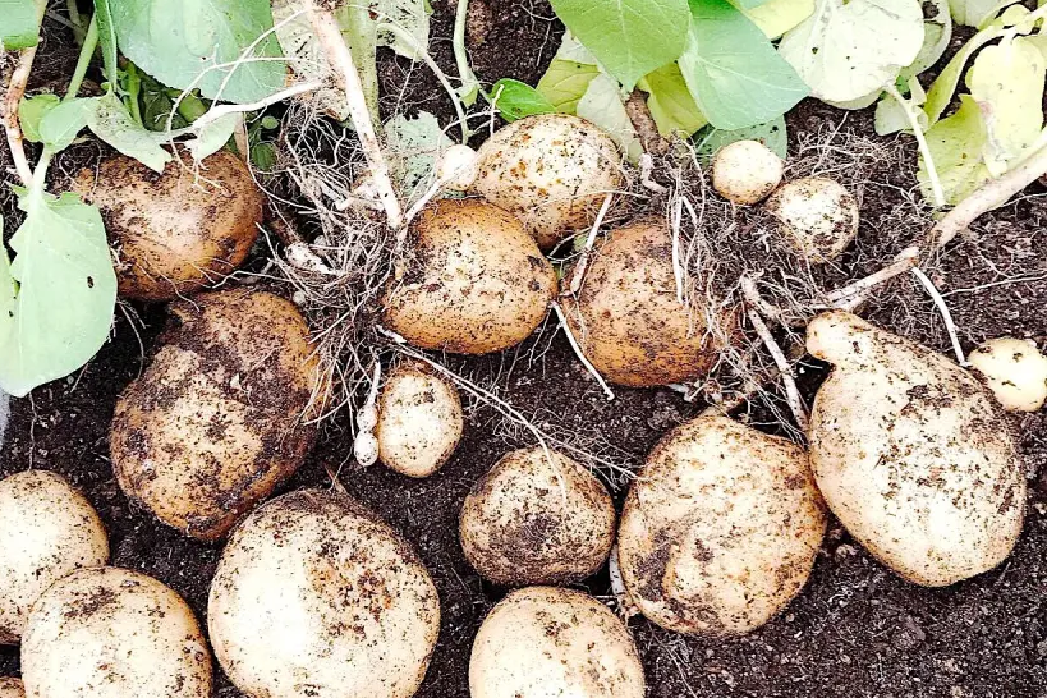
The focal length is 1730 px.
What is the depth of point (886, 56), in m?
0.671
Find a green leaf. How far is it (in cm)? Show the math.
Location: (38, 288)
Edges: (36, 196), (41, 382)
Size in pixels = √((41 − 36)² + (382 − 196)²) = 186 px
Physical size ≈ 6.6 cm
Depth = focal length × physical size ÷ size in pixels = 1730 × 6.6 ÷ 186 = 61.4 cm
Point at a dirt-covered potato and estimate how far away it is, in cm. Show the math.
Location: (912, 453)
Edges: (825, 315), (986, 570)
Size in pixels = √((986 − 825)² + (570 − 315)²) = 302 px
Physical size ≈ 10.4 cm
Depth = focal length × physical size ÷ size in pixels = 1730 × 10.4 ÷ 302 = 59.6 cm
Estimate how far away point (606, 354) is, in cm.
65.0
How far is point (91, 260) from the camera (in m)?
0.613
